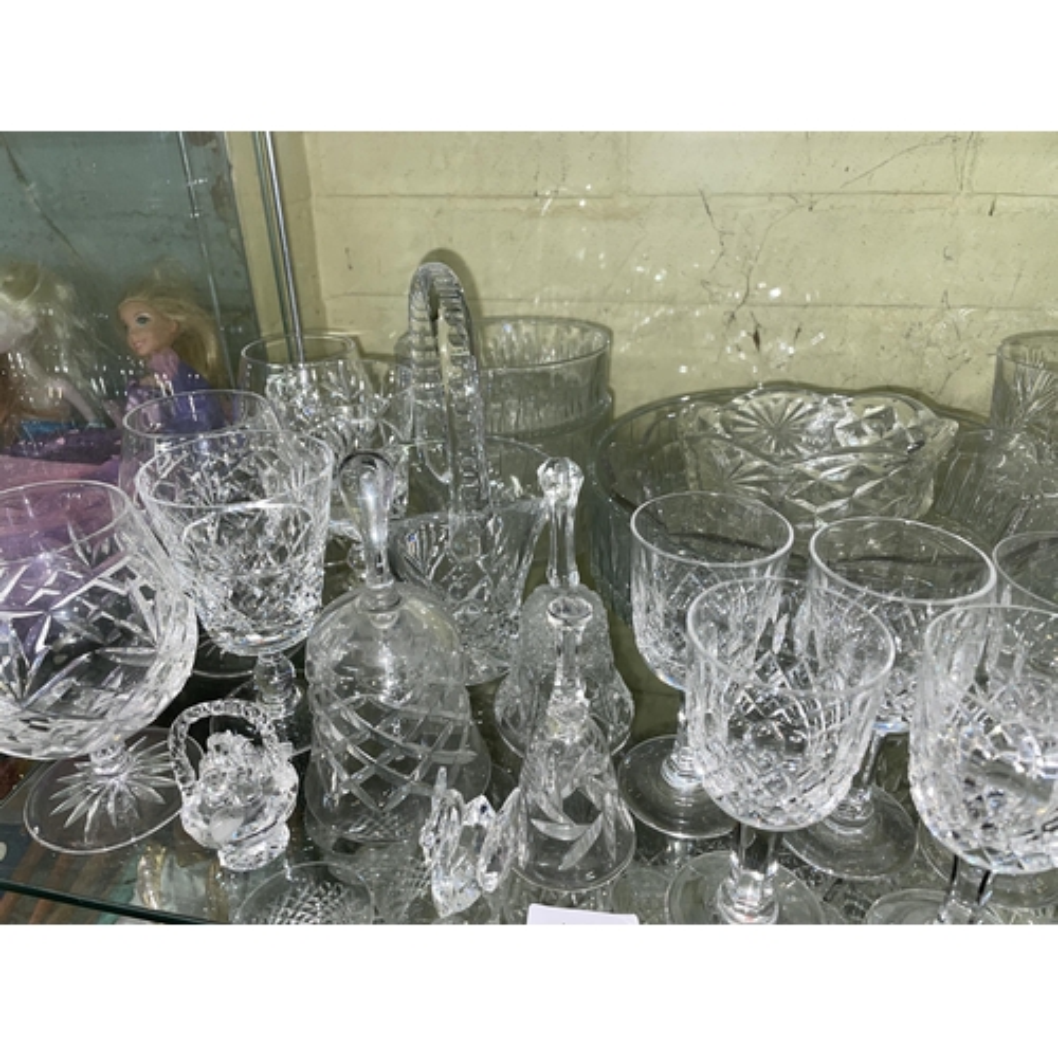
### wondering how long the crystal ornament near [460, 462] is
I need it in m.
Maybe 0.185 meters.

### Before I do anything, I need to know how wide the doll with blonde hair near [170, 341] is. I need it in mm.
About 60 millimeters across.

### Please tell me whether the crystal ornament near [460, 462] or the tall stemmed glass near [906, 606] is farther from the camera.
My answer is the crystal ornament.

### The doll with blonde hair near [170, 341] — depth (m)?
The doll with blonde hair near [170, 341] sits about 0.729 meters away.

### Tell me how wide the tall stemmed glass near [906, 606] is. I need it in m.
Around 0.059 meters across.

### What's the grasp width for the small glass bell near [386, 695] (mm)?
Best guess: 63 millimeters.

